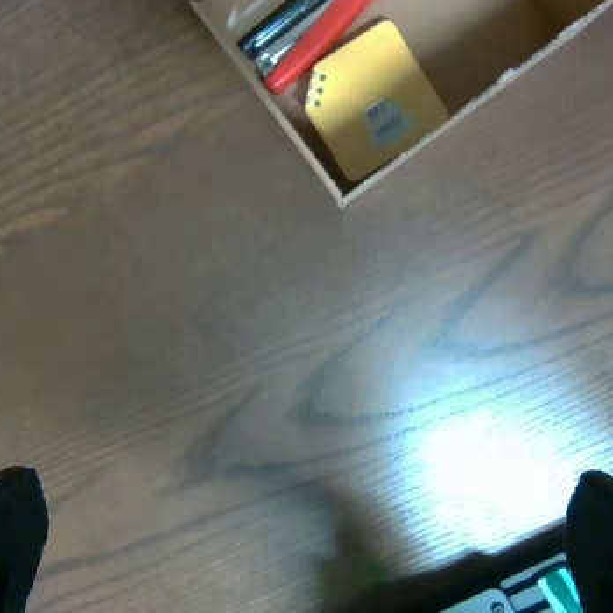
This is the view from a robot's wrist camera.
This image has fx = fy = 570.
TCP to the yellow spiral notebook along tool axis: 33 centimetres
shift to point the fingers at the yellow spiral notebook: 5 centimetres to the right / 2 centimetres up
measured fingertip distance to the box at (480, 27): 38 centimetres
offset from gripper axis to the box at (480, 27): 12 centimetres to the right / 7 centimetres up
